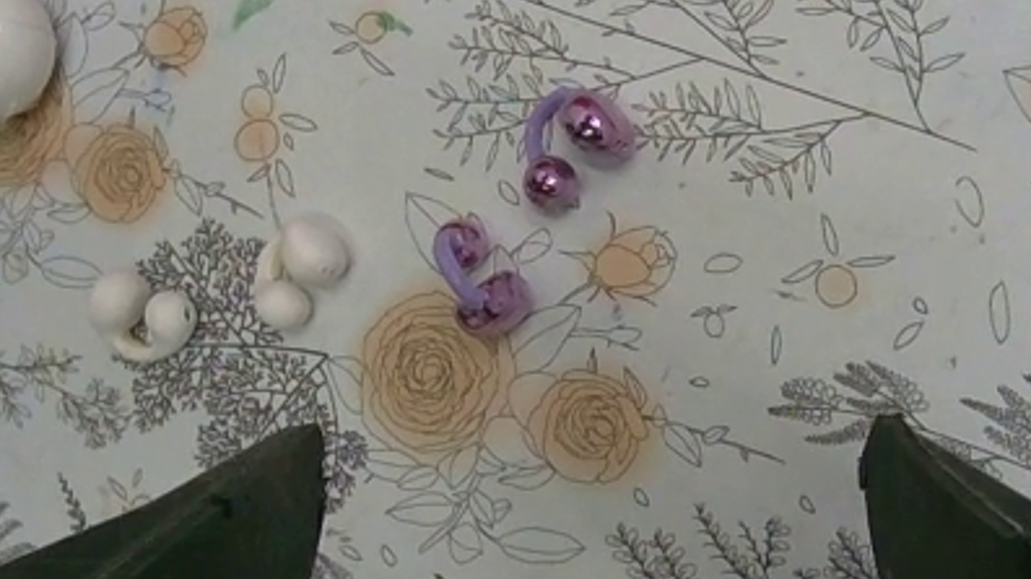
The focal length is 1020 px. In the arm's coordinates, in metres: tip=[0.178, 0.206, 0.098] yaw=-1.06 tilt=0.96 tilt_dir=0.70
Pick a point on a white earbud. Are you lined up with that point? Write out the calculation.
White earbud: pixel (310, 247)
Going straight down, the gripper lands at: (699, 425)
Gap right in the picture ~ -0.093 m
Gap up in the picture ~ 0.043 m
Picture right, in the arm's axes = (cos(yaw), sin(yaw)) = (cos(-1.06), sin(-1.06)) = (0.489, -0.872)
Picture up, in the arm's axes = (-sin(yaw), cos(yaw)) = (0.872, 0.489)
Move = gap right * picture right + gap up * picture up = -0.093 * (0.489, -0.872) + 0.043 * (0.872, 0.489) = (-0.008, 0.102) m
Goal = tip + move = (0.178, 0.206) + (-0.008, 0.102) = (0.170, 0.308) m
Length of the move = sqrt((-0.008)**2 + 0.102**2) = 0.102 m
Lined up (within 0.02 m)? 0.102 >= 0.02, so no
